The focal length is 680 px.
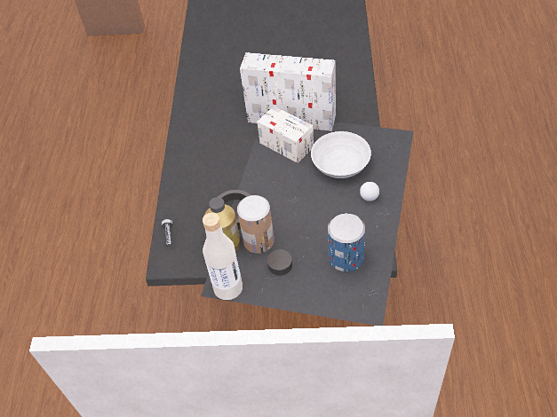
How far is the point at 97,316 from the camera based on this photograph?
2.20 m

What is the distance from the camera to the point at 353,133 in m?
1.58

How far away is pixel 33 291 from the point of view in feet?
7.49

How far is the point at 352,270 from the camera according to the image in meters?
1.39

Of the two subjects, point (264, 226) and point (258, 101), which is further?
point (258, 101)

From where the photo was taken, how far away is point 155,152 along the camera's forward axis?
2642 millimetres

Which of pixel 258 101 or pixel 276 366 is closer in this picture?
pixel 276 366

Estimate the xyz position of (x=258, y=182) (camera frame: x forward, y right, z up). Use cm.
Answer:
(156.3, -4.5, 6.1)

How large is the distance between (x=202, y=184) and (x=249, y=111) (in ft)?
0.74

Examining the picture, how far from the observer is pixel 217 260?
4.148ft

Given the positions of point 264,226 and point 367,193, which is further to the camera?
point 367,193

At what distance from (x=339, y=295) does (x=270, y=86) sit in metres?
0.53

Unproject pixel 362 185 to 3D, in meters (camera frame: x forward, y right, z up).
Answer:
(1.492, 0.185, 0.050)

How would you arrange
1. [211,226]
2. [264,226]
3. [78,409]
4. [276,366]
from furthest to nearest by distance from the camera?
1. [264,226]
2. [211,226]
3. [78,409]
4. [276,366]

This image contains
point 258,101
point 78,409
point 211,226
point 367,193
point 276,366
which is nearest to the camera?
point 276,366

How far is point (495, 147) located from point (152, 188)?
4.236 ft

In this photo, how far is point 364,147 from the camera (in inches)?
61.51

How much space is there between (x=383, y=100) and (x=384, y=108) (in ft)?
0.15

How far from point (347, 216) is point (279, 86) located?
0.40 metres

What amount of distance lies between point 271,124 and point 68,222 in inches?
46.36

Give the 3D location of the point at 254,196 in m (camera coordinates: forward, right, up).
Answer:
(1.379, -0.049, 0.024)

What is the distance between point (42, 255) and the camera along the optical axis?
7.780ft

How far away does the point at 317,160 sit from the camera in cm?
156.4
